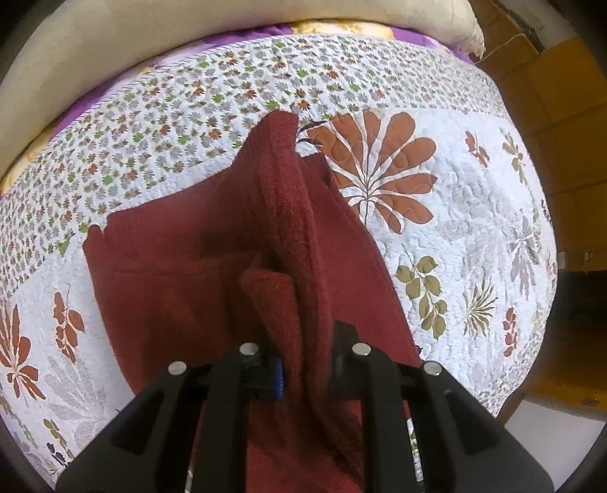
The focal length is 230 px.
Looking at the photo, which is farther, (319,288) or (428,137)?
(428,137)

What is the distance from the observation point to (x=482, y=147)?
0.858 ft

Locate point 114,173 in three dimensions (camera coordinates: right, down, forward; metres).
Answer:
(-0.198, -0.080, 0.174)

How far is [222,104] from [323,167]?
13.0 cm

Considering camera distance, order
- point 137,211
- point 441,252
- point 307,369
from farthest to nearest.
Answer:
point 441,252 > point 137,211 > point 307,369

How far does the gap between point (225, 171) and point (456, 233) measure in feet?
0.85

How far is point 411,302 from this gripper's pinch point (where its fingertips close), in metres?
0.15

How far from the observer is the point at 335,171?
0.736 feet

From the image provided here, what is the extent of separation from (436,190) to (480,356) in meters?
0.25

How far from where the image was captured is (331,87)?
220 mm

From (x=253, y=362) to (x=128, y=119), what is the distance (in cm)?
28.1

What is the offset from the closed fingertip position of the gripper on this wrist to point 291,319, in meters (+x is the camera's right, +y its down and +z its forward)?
(-0.005, -0.008, -0.043)

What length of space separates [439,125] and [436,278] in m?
0.20

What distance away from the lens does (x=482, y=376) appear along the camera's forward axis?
0.24 meters

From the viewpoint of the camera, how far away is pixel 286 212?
0.10 m

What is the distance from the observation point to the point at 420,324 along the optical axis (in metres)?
0.22

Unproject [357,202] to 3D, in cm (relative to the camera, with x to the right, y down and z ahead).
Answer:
(5.4, -4.7, 22.7)

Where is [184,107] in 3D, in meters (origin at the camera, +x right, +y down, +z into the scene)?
(-0.130, -0.155, 0.195)

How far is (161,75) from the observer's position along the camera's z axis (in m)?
0.19

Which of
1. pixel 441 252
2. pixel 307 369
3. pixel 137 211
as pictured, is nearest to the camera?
pixel 307 369

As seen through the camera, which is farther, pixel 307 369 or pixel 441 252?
pixel 441 252

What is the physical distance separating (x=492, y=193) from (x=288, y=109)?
305mm

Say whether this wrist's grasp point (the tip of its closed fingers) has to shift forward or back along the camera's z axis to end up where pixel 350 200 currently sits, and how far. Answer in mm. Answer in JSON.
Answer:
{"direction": "forward", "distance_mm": 96}

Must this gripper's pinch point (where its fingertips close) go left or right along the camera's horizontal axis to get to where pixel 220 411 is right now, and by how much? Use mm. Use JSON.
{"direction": "left", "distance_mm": 22}

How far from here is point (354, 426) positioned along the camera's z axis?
3.00 inches

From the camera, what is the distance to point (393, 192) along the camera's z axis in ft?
0.74
